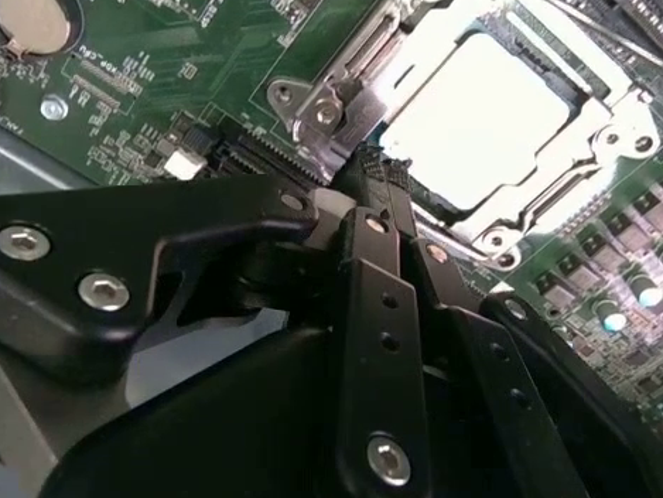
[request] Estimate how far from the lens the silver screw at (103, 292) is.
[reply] 7.1 cm
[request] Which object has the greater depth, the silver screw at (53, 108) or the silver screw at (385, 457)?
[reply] the silver screw at (53, 108)
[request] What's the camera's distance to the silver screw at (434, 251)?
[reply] 12.7 cm
